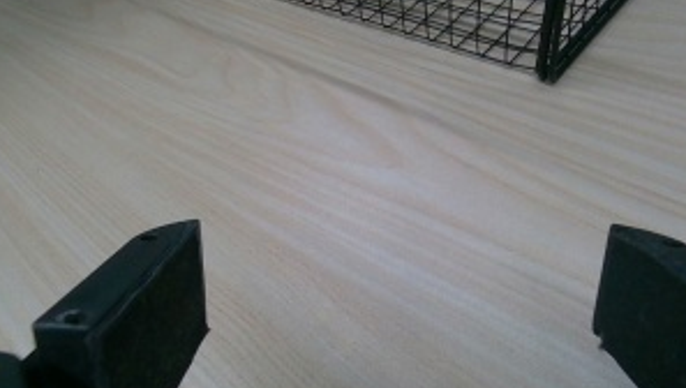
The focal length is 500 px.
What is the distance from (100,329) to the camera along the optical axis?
2.45 inches

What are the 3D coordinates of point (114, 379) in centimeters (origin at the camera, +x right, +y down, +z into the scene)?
(-3.0, 2.4, 6.5)

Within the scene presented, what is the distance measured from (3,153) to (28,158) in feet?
0.055

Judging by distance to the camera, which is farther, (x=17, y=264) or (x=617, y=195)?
(x=17, y=264)

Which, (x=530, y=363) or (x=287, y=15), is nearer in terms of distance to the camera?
(x=530, y=363)

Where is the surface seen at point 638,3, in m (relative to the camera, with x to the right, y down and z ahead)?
(0.136, -0.087, 0.229)

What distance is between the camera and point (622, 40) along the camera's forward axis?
0.214 m

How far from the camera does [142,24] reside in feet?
0.978

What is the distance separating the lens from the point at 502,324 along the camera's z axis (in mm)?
139

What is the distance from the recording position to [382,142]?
0.196 metres

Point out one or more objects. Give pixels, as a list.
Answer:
- wire basket (557, 12)

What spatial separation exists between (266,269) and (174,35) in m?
0.176

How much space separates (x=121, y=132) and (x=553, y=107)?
0.185m

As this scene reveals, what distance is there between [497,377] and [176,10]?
0.272m

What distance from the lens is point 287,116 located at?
0.216m

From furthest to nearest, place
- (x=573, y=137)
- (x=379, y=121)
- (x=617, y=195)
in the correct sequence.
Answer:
(x=379, y=121)
(x=573, y=137)
(x=617, y=195)

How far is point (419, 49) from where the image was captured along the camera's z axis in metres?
0.234

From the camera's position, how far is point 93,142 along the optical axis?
0.228m
